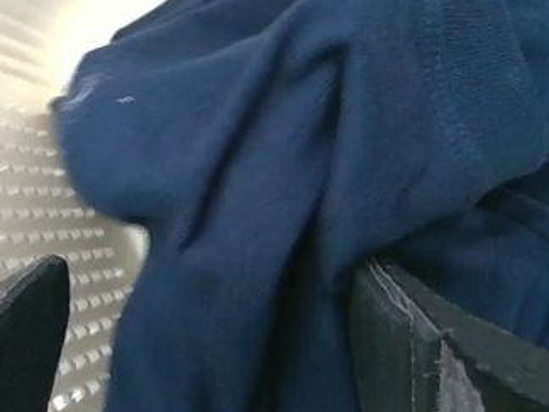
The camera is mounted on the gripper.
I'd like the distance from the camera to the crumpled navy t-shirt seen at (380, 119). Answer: 12.7 centimeters
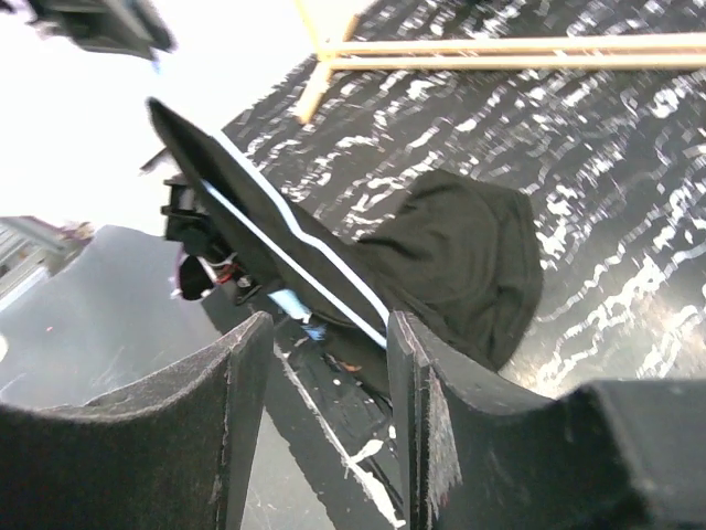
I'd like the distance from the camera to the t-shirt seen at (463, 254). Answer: 52.6 centimeters
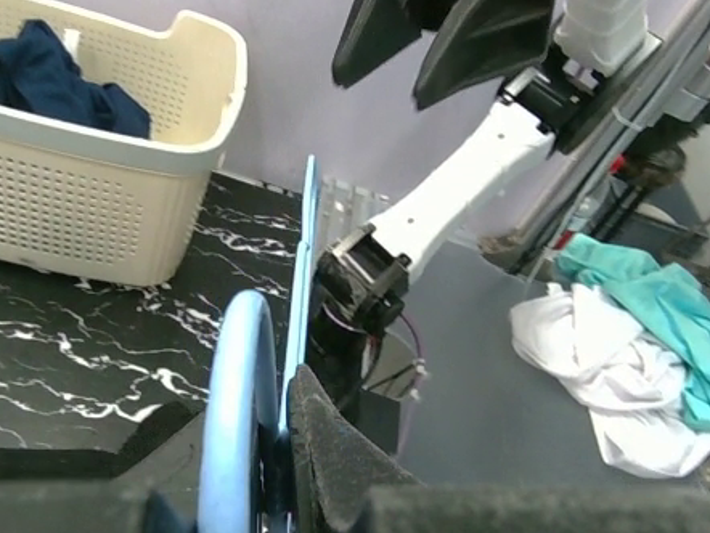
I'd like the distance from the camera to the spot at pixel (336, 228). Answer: 83.7 centimeters
